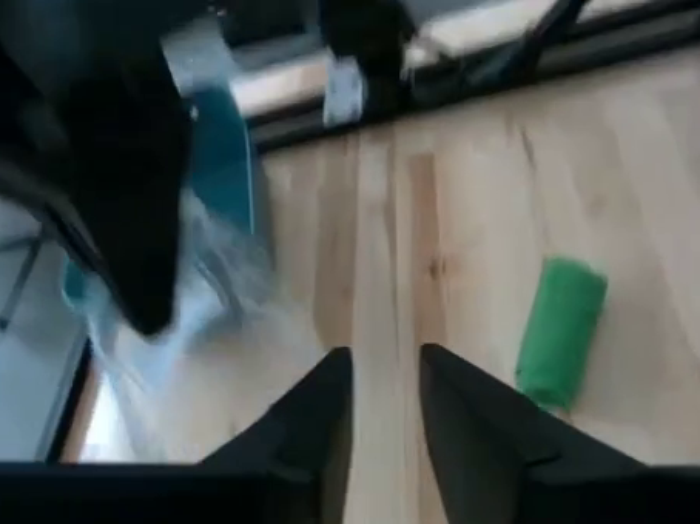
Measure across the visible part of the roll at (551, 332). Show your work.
Actual size: about 4.9 cm
Opposite edges: (526, 325), (591, 343)
Size in the image = sqrt((591 - 526)^2 + (343 - 325)^2) = 67 px
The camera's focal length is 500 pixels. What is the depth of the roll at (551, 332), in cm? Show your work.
Distance from the camera = focal length * actual size / size in the image = 500 * 4.9 / 67 = 36.6 cm
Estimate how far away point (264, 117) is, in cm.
68.2
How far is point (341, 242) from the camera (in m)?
0.540
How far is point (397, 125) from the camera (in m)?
0.607
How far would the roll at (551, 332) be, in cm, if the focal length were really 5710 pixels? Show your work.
Distance from the camera = focal length * actual size / size in the image = 5710 * 4.9 / 67 = 417.6 cm
